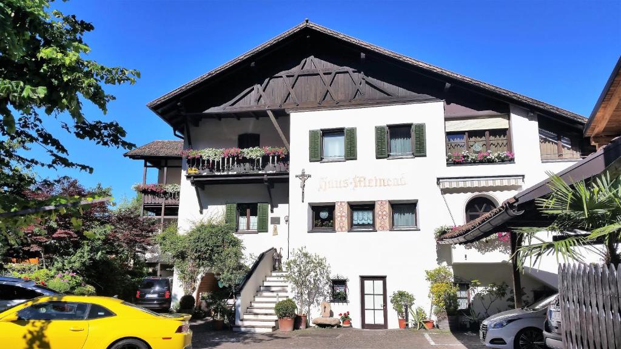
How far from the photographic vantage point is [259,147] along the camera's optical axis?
72.4 ft

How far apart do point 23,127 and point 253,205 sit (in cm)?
1157

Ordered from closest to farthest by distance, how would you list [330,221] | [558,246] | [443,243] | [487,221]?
[558,246] → [487,221] → [443,243] → [330,221]

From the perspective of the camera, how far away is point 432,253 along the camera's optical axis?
18.0 metres

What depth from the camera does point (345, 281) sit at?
60.5 ft

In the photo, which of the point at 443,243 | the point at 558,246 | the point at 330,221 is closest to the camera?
the point at 558,246

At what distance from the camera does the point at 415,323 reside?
17.2 m

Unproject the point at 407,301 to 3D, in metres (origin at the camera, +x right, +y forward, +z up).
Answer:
(3.51, 17.50, -4.57)

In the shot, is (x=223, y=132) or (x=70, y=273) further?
(x=223, y=132)

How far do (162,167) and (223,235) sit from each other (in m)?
10.2

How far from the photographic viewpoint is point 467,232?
461 inches

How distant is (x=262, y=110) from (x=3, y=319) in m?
13.5

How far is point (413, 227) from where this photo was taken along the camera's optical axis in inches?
730

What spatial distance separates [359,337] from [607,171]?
404 inches

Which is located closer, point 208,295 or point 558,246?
point 558,246

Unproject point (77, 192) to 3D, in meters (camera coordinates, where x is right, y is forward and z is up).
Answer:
(-8.23, 17.12, -0.62)

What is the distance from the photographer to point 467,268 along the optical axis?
17547 millimetres

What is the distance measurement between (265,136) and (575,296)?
56.1 ft

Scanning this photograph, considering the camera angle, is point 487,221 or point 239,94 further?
point 239,94

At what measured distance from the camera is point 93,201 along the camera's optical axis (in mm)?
6312

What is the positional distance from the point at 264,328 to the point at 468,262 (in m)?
7.39

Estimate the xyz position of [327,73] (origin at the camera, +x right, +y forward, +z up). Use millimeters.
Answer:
(708, 20594, 4271)

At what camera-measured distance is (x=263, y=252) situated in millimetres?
19594
